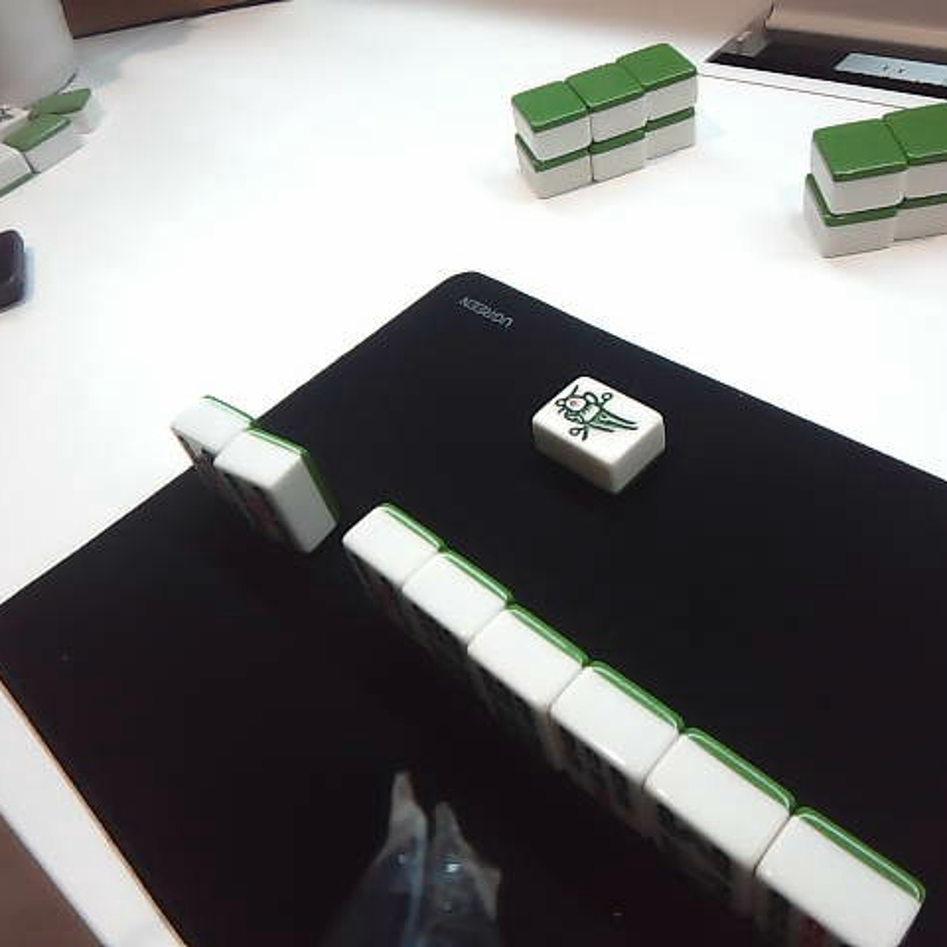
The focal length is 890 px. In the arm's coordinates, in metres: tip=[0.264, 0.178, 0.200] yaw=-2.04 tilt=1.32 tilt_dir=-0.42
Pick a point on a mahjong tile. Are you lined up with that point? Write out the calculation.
Mahjong tile: pixel (600, 429)
Going straight down, the gripper lands: below the image
Error right in the image ~ 0.013 m
Error up in the image ~ 0.215 m
Image right, in the arm's axes = (cos(yaw), sin(yaw)) = (cos(-2.04), sin(-2.04)) = (-0.452, -0.892)
Image up, in the arm's axes = (-sin(yaw), cos(yaw)) = (0.892, -0.452)
Move = error right * image right + error up * image up = 0.013 * (-0.452, -0.892) + 0.215 * (0.892, -0.452) = (0.186, -0.109) m
New position = tip + move = (0.264, 0.178) + (0.186, -0.109) = (0.450, 0.069) m
Distance to move = sqrt(0.186**2 + (-0.109)**2) = 0.216 m
Lined up (within 0.02 m)? 0.216 >= 0.02, so no
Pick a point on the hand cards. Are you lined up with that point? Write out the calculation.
Hand cards: pixel (541, 689)
Going straight down, the gripper lands: below the image
Error right in the image ~ -0.007 m
Error up in the image ~ 0.093 m
Image right, in the arm's axes = (cos(yaw), sin(yaw)) = (cos(-2.04), sin(-2.04)) = (-0.452, -0.892)
Image up, in the arm's axes = (-sin(yaw), cos(yaw)) = (0.892, -0.452)
Move = error right * image right + error up * image up = -0.007 * (-0.452, -0.892) + 0.093 * (0.892, -0.452) = (0.086, -0.036) m
New position = tip + move = (0.264, 0.178) + (0.086, -0.036) = (0.350, 0.142) m
Distance to move = sqrt(0.086**2 + (-0.036)**2) = 0.093 m
Lined up (within 0.02 m)? 0.093 >= 0.02, so no
